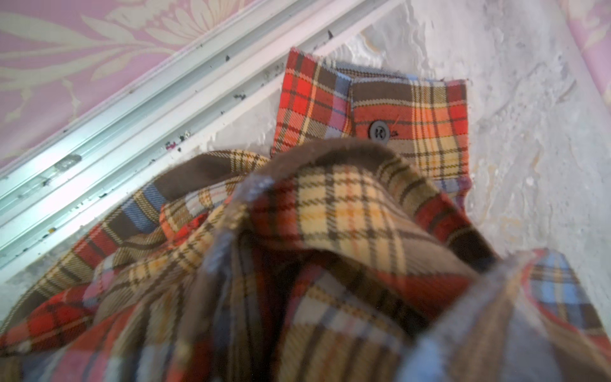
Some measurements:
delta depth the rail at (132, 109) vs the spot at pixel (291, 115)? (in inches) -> 1.5 in
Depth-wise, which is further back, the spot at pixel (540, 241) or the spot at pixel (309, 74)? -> The spot at pixel (540, 241)
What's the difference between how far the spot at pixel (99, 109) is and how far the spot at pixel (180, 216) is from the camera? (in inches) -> 2.1 in
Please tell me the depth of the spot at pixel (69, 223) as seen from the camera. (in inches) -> 5.0 in
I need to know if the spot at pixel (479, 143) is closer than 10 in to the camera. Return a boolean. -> True
